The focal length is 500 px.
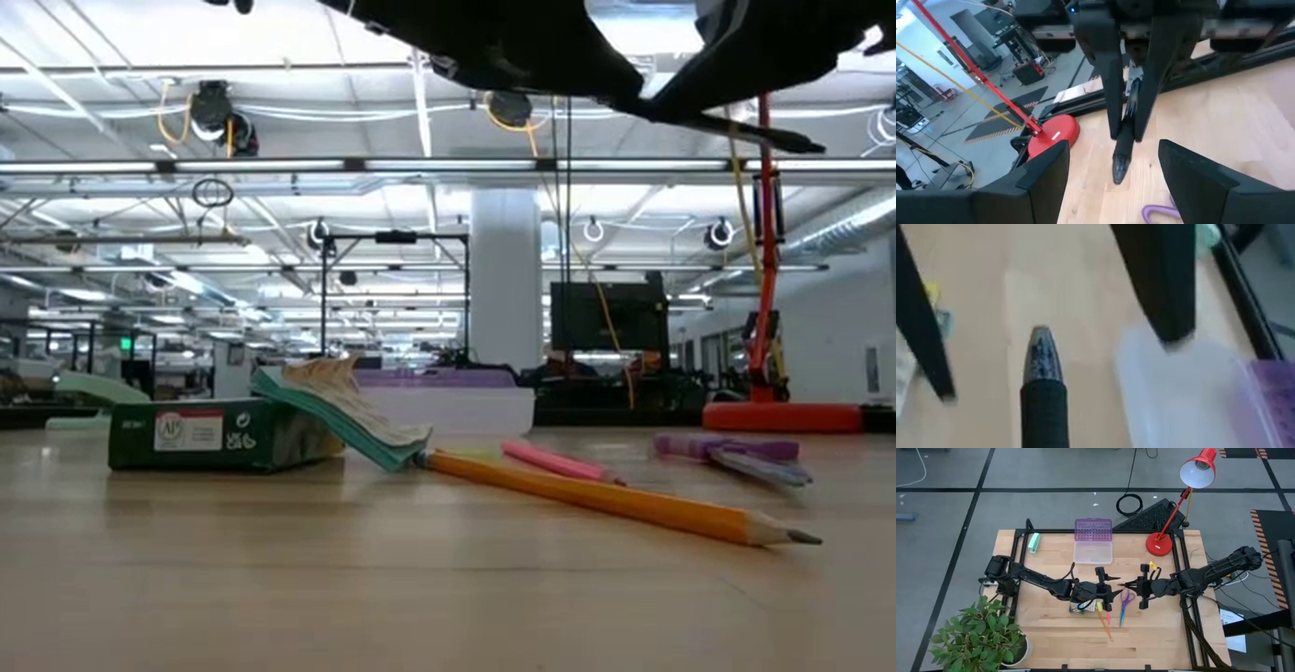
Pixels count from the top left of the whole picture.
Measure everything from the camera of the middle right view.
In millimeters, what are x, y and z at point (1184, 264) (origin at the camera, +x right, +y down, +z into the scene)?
(18, -15, 117)

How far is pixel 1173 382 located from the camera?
478mm

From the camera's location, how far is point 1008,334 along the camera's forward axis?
1.360 feet

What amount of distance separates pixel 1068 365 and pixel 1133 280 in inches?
11.73

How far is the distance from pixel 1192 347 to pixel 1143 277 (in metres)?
0.360

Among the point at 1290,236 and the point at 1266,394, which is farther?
the point at 1290,236

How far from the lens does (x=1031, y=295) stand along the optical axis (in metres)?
0.463

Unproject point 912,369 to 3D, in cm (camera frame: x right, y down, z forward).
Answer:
(-11.8, 2.1, 31.0)

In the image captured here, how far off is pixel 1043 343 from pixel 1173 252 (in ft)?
0.113

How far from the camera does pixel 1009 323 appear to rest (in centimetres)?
42.4

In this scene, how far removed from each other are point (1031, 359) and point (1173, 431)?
0.341 metres

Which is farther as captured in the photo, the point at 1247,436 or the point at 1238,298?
the point at 1238,298

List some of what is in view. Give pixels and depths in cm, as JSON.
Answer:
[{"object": "black pen", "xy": [1038, 396], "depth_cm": 11.0}]

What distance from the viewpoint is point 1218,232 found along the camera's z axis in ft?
2.207

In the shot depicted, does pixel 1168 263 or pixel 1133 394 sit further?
pixel 1133 394

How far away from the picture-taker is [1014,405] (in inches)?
14.54

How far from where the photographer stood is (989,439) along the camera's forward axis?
0.338 metres

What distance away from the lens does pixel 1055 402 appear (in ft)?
0.361
